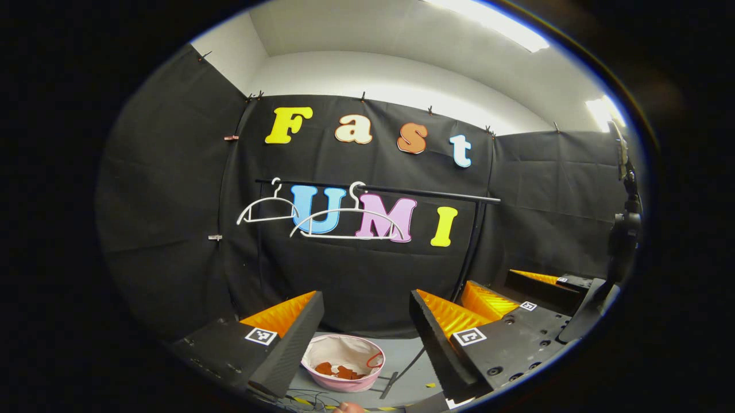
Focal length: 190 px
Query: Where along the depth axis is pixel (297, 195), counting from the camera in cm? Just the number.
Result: 106.3
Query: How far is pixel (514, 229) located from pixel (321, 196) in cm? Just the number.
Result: 127.0
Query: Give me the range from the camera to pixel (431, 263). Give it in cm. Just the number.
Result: 114.9
